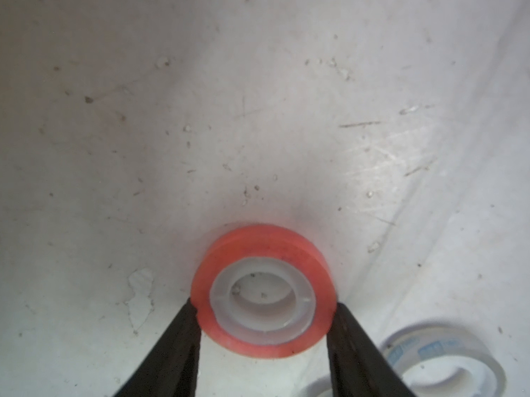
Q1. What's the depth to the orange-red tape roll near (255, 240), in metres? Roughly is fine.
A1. Its depth is about 0.08 metres.

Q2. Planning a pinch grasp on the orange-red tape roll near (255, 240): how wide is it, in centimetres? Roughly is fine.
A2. It measures about 5 centimetres.

